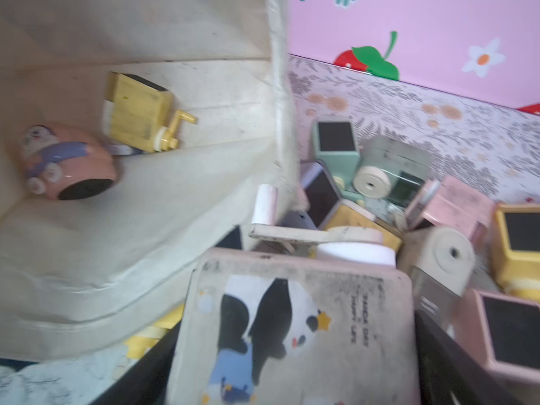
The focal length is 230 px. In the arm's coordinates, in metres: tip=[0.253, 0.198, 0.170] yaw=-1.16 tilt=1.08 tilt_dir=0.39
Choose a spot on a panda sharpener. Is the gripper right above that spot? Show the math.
Panda sharpener: at (296, 326)
Spot straight below the gripper: (303, 328)
Error right in the picture ≈ -0.004 m
Error up in the picture ≈ -0.004 m
Picture right, in the arm's axes = (cos(yaw), sin(yaw)) = (cos(-1.16), sin(-1.16)) = (0.399, -0.917)
Picture up, in the arm's axes = (-sin(yaw), cos(yaw)) = (0.917, 0.399)
Move = error right × picture right + error up × picture up = -0.004 × (0.399, -0.917) + (-0.004) × (0.917, 0.399) = (-0.005, 0.002) m
Goal = tip + move = (0.253, 0.198) + (-0.005, 0.002) = (0.248, 0.200) m
Length of the move = √((-0.005)² + 0.002²) = 0.005 m
Lined up (within 0.02 m)? 0.005 < 0.02, so yes
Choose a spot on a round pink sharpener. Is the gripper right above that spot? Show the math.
Round pink sharpener: at (66, 161)
Spot straight below the gripper: (303, 328)
Error right in the picture ≈ -0.259 m
Error up in the picture ≈ 0.160 m
Picture right, in the arm's axes = (cos(yaw), sin(yaw)) = (cos(-1.16), sin(-1.16)) = (0.399, -0.917)
Picture up, in the arm's axes = (-sin(yaw), cos(yaw)) = (0.917, 0.399)
Move = error right × picture right + error up × picture up = -0.259 × (0.399, -0.917) + 0.160 × (0.917, 0.399) = (0.043, 0.301) m
Goal = tip + move = (0.253, 0.198) + (0.043, 0.301) = (0.296, 0.499) m
Length of the move = √(0.043² + 0.301²) = 0.304 m
Lined up (within 0.02 m)? 0.304 ≥ 0.02, so no
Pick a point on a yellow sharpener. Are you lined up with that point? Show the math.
Yellow sharpener: at (140, 111)
Spot straight below the gripper: (303, 328)
Error right in the picture ≈ -0.211 m
Error up in the picture ≈ 0.241 m
Picture right, in the arm's axes = (cos(yaw), sin(yaw)) = (cos(-1.16), sin(-1.16)) = (0.399, -0.917)
Picture up, in the arm's axes = (-sin(yaw), cos(yaw)) = (0.917, 0.399)
Move = error right × picture right + error up × picture up = -0.211 × (0.399, -0.917) + 0.241 × (0.917, 0.399) = (0.137, 0.290) m
Goal = tip + move = (0.253, 0.198) + (0.137, 0.290) = (0.390, 0.488) m
Length of the move = √(0.137² + 0.290²) = 0.321 m
Lined up (within 0.02 m)? 0.321 ≥ 0.02, so no
